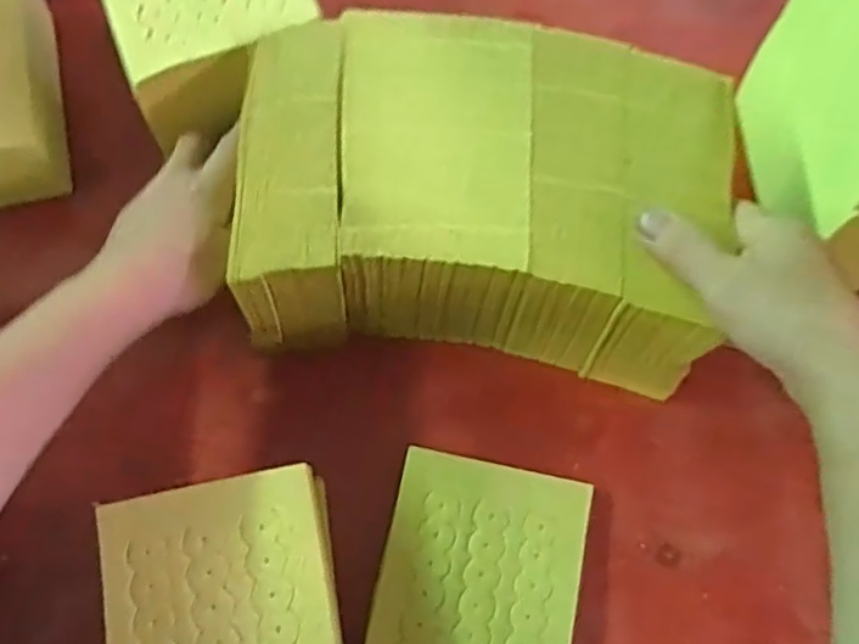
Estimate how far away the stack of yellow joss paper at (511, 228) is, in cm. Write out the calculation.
Edges: (236, 205), (731, 205)
Actual span ≈ 30.6 cm
Apparent span = 731 - 236 = 495 px
Focal length ≈ 710 px
Distance = focal length · actual span / apparent span = 710 · 30.6 / 495 = 43.9 cm
